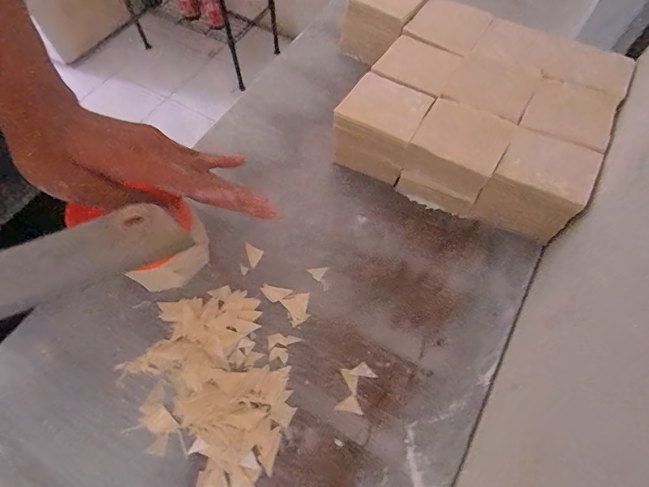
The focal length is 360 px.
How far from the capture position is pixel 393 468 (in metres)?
0.29

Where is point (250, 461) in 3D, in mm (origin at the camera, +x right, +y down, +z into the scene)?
(-59, 174, 291)

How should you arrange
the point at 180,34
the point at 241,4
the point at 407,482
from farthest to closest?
the point at 180,34, the point at 241,4, the point at 407,482

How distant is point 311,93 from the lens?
1.547ft

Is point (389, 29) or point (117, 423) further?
point (389, 29)

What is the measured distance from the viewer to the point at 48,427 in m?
0.30

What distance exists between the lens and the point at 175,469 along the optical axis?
292mm

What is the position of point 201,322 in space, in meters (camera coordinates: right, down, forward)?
(-0.113, 0.073, 0.334)

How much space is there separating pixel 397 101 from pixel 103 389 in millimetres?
383

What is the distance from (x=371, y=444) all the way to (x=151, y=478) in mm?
178

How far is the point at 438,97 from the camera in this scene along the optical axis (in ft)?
1.21

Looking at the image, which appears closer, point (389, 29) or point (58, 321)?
point (58, 321)

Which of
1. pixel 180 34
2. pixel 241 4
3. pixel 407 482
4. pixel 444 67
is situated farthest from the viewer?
pixel 180 34

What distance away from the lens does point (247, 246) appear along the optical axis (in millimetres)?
371

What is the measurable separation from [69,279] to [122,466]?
0.555ft

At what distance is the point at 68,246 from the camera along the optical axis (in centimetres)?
33.8

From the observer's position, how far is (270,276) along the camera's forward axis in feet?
1.18

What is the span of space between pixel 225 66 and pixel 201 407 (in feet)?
5.44

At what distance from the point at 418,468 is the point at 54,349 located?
1.063ft

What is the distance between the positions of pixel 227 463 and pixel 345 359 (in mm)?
125

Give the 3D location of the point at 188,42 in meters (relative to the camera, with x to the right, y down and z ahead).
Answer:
(-0.597, -0.883, 1.601)

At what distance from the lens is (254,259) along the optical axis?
36.5 centimetres

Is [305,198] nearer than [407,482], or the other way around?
[407,482]
